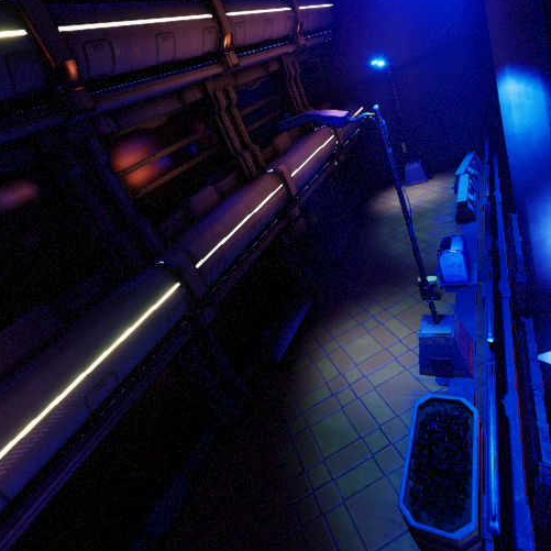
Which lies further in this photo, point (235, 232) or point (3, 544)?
point (235, 232)

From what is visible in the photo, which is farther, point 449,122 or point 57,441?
point 449,122

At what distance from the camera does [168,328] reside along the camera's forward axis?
694 centimetres

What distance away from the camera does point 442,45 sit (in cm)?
1538

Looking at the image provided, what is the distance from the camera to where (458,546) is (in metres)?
5.00

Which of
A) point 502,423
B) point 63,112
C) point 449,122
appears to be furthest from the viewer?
point 449,122

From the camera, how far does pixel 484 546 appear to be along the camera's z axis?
17.4 ft

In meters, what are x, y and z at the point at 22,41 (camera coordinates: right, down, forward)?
(-3.73, -3.46, 4.87)

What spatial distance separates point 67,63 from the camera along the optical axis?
5.34 m

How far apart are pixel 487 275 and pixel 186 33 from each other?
857cm

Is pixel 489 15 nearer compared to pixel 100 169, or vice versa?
pixel 100 169

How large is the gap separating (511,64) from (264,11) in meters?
8.81

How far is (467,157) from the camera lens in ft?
50.0

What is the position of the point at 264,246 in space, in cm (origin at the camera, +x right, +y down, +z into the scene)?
(-32, -85, 1001)

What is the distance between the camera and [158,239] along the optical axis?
7.62m

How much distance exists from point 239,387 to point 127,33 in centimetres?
824

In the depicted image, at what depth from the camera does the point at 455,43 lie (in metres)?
15.5

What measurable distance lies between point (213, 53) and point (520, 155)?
10.7 metres

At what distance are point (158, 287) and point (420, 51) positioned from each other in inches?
632

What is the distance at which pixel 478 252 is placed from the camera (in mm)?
11011

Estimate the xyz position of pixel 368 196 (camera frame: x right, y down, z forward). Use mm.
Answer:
(4954, -4268, 18522)

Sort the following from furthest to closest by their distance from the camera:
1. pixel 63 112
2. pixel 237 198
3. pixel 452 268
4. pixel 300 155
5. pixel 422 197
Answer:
pixel 422 197
pixel 300 155
pixel 452 268
pixel 237 198
pixel 63 112

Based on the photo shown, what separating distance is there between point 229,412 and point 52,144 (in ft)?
22.8
